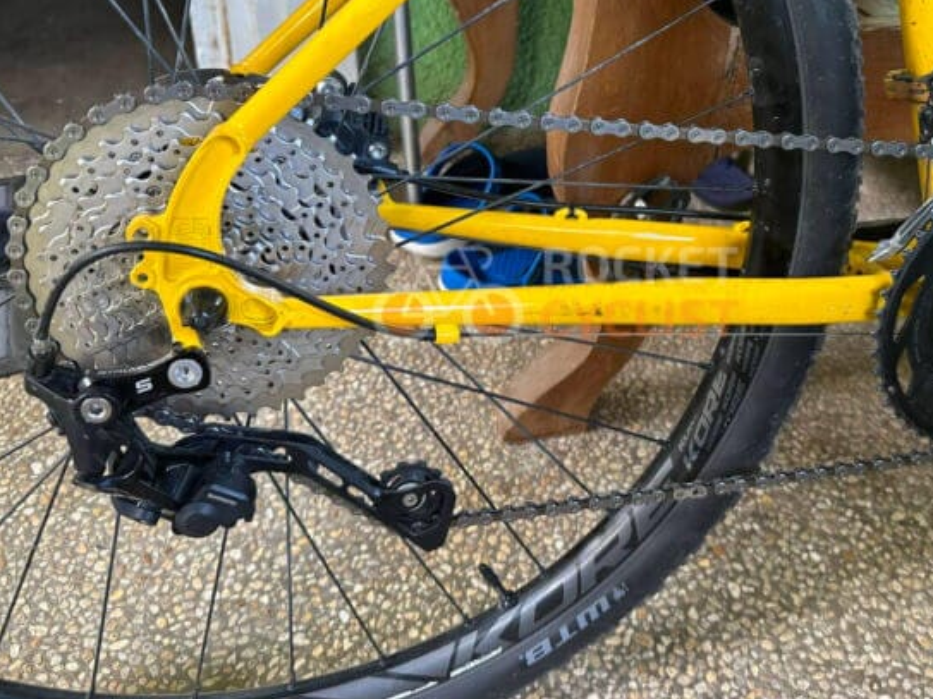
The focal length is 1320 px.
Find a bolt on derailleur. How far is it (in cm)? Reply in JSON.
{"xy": [213, 454], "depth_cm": 70.0}
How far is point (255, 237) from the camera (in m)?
0.682
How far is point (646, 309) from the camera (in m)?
0.713
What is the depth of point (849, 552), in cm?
91.2
